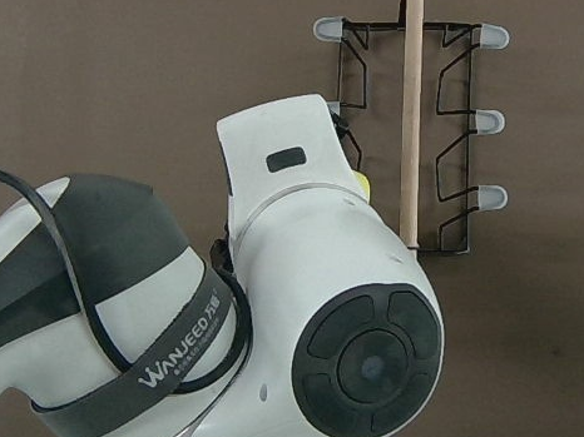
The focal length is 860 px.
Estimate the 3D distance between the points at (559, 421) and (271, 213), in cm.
48.5
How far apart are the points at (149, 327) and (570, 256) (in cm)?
55.5
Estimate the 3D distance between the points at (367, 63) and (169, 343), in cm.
52.2
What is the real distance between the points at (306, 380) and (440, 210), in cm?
50.1
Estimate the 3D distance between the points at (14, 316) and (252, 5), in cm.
57.0
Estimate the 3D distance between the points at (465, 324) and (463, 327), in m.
0.003
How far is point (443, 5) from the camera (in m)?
0.876
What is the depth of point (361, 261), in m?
0.374
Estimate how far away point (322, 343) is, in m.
0.353
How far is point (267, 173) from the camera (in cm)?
48.0
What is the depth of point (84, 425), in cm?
37.1
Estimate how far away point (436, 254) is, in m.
0.843
